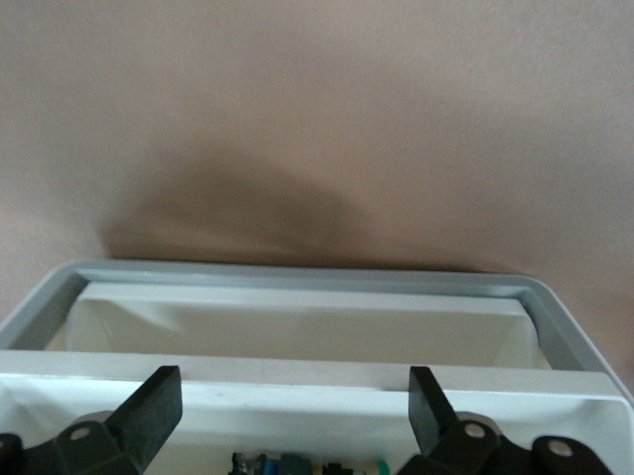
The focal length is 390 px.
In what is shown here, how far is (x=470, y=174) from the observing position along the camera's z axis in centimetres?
19.3

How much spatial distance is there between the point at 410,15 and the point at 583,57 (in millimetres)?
76

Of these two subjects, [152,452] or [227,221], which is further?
[227,221]

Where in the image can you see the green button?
(383,468)

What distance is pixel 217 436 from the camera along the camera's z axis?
183 mm

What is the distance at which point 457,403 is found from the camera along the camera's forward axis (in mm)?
157

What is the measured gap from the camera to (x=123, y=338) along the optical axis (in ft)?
0.742

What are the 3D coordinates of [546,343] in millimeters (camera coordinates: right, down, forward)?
(117, 53, 196)

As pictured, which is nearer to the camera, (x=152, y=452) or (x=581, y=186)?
(x=152, y=452)

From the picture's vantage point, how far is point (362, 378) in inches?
6.18

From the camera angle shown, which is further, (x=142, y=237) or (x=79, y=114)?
(x=142, y=237)

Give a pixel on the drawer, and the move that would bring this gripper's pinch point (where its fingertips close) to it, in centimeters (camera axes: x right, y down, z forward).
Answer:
[298,322], offset (-0.2, -1.7, 5.1)

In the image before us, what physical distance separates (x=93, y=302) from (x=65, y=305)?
0.013 metres

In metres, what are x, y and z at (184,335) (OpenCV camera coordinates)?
(-0.079, 0.055, 0.224)

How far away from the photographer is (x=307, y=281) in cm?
21.5

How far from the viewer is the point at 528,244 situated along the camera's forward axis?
216mm

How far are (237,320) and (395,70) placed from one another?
5.96 inches

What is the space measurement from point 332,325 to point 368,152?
9.7 cm

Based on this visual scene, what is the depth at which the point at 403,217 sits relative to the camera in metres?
0.209
